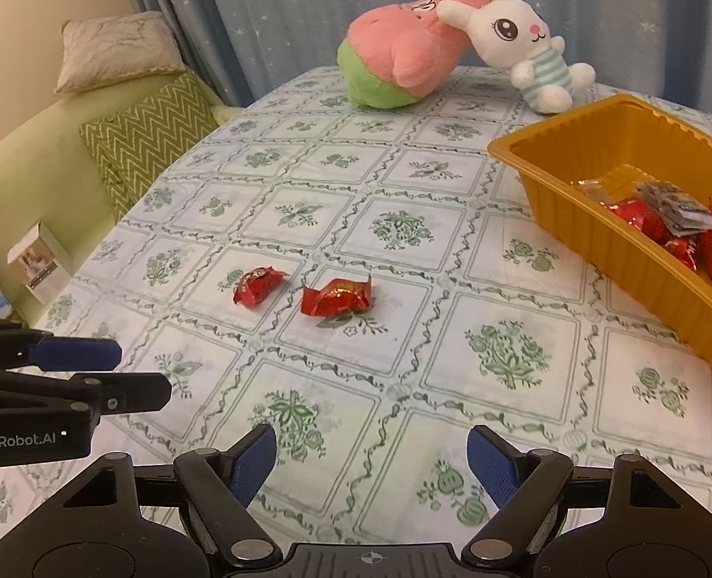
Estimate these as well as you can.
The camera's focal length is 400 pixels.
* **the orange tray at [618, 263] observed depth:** 8.6 inches.
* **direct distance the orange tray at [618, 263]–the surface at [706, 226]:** 3.5 inches.
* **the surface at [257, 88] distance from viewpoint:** 48.2 inches.
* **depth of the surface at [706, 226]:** 8.3 inches.
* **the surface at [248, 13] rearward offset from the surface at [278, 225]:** 25.4 inches.
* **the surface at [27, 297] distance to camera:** 36.4 inches.
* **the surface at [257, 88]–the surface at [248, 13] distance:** 11.1 inches.
